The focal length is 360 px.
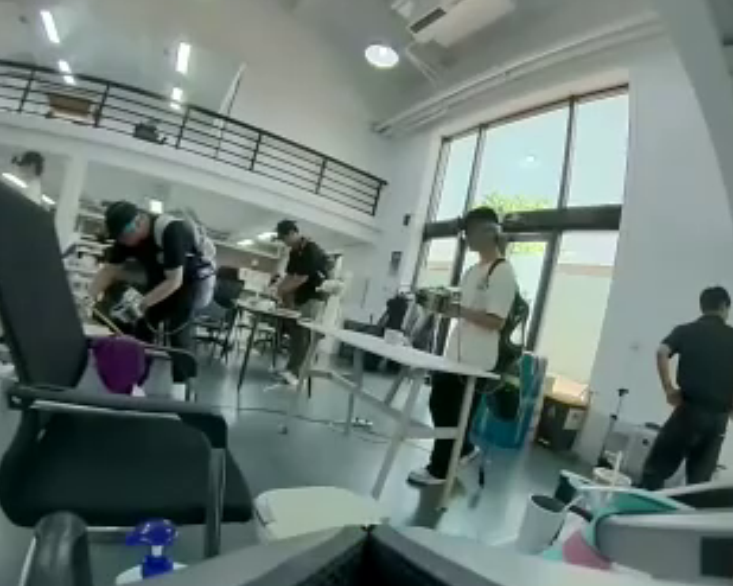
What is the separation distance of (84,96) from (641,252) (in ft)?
23.89

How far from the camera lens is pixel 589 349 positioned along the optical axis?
3.52 m

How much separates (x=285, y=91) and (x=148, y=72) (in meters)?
2.14

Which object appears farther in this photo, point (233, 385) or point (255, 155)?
point (255, 155)

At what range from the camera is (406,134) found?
664.2cm

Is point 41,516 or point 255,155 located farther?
point 255,155

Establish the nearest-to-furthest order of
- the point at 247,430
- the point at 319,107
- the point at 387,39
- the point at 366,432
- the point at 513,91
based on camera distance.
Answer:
the point at 247,430 → the point at 366,432 → the point at 513,91 → the point at 387,39 → the point at 319,107

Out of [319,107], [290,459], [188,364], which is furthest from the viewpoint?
[319,107]

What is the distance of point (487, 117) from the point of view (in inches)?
206.12

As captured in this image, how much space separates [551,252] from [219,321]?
3928mm

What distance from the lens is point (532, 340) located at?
13.444ft

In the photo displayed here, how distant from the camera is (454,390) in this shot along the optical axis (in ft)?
5.72

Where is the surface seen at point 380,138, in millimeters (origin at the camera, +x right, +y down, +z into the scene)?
(272, -2920, 6646)

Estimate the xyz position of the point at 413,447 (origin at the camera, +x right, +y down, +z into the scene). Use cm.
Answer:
(35.6, 112.4, 244.7)

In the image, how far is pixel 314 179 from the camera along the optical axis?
20.028 feet

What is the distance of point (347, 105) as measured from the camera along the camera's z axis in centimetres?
616.3

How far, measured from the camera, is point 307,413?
265.3cm

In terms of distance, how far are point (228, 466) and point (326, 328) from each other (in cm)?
121.3

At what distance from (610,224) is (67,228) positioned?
6.88 metres

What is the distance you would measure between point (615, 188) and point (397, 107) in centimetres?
427.5

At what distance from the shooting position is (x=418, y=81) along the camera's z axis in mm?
6144

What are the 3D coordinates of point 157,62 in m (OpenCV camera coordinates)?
(-3.015, -3.520, 4.529)

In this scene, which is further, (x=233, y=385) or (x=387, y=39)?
(x=387, y=39)
